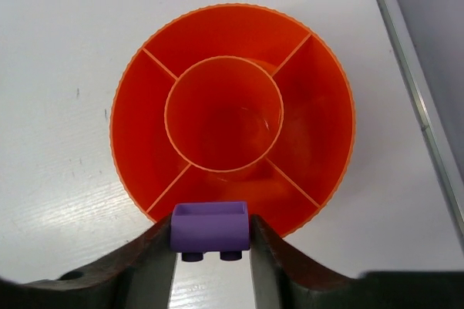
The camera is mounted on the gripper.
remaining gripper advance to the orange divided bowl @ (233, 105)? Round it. About 13 cm, forward only.
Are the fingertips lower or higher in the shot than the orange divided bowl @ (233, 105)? In the shot, the fingertips appear lower than the orange divided bowl @ (233, 105).
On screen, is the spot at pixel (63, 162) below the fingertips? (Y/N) N.
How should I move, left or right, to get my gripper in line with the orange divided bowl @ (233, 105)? That's right.
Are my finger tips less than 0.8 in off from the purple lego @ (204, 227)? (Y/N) N
